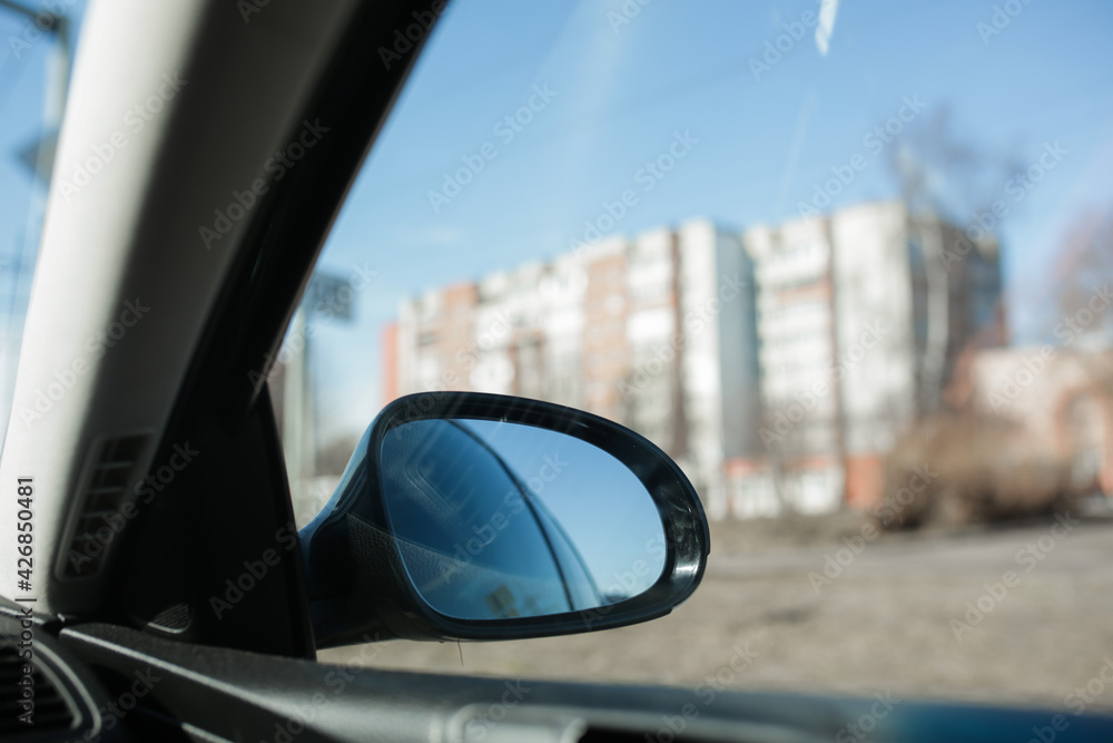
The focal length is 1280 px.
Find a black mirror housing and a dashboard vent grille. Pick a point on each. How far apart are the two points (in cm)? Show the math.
Black mirror housing: pixel (390, 556), depth ≈ 72.6 cm
Dashboard vent grille: pixel (102, 504), depth ≈ 73.2 cm
Gap in the image plane ≈ 16.8 cm
Depth gap = 73.2 − 72.6 = 0.6 cm
Straight-line distance = √(gap in the image plane² + depth gap²) = √(16.8² + 0.6²) = 16.8 cm
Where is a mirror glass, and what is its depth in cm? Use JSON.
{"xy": [516, 519], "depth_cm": 74.4}
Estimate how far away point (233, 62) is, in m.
0.704
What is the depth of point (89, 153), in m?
0.713
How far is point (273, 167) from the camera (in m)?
0.715
